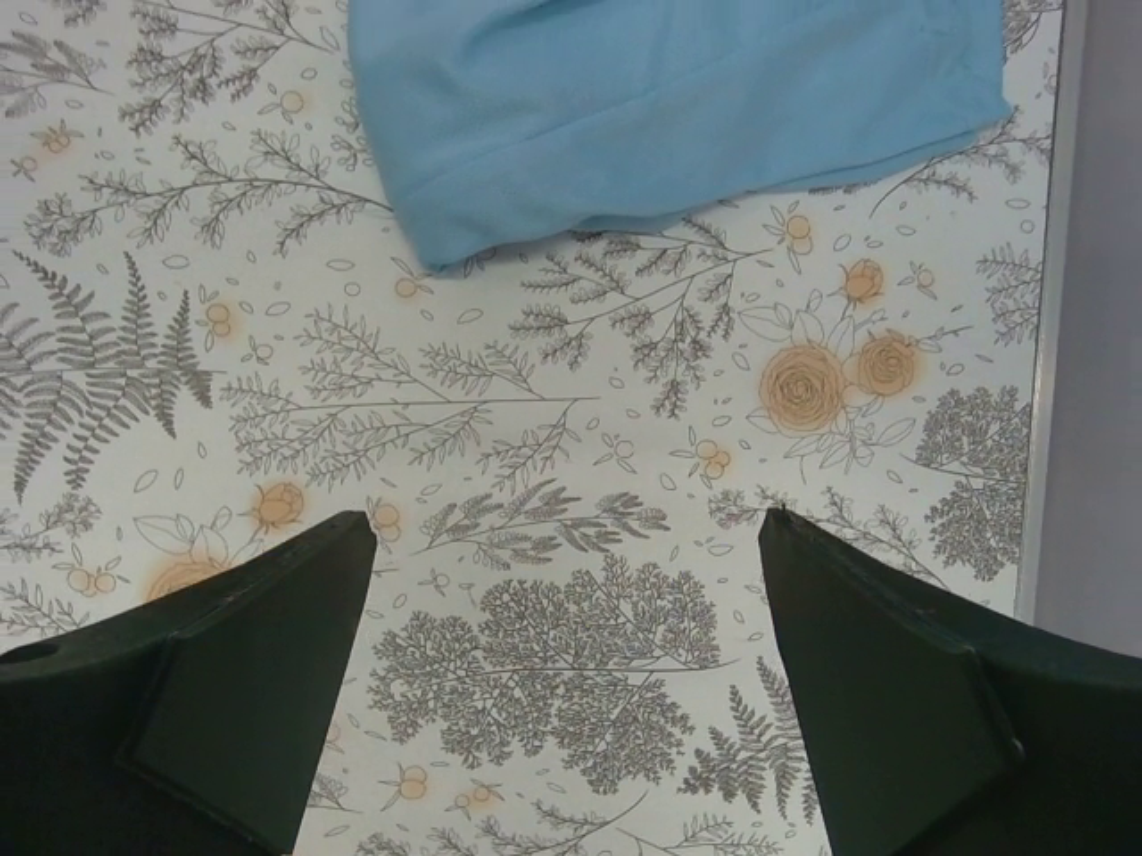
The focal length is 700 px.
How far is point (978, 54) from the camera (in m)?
0.306
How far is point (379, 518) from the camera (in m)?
0.300
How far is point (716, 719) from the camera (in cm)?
31.6
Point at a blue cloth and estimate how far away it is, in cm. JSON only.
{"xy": [678, 91], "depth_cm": 26.3}
